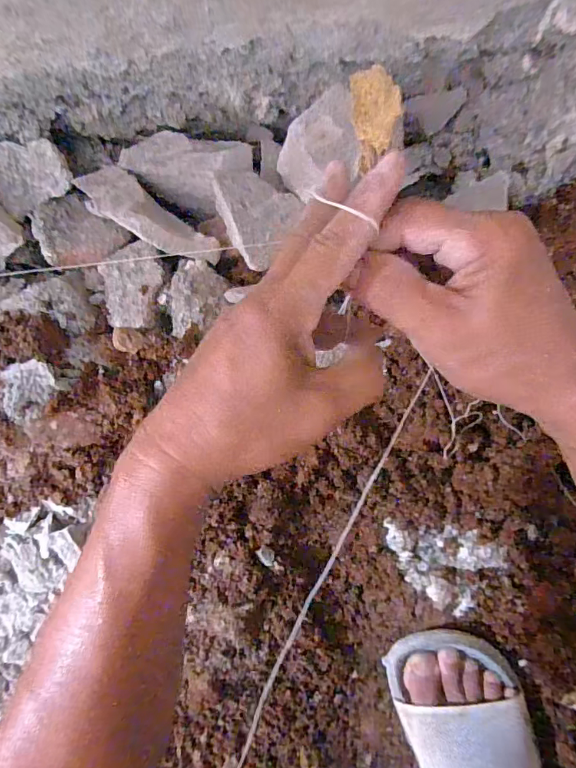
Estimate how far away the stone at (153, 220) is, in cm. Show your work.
Opposite edges: (76, 178), (220, 258)
Actual size ≈ 15.1 cm
Apparent size = √((220 − 76)² + (258 − 178)²) = 165 px
Focal length ≈ 460 px
Depth = focal length × actual size / apparent size = 460 × 15.1 / 165 = 42.1 cm
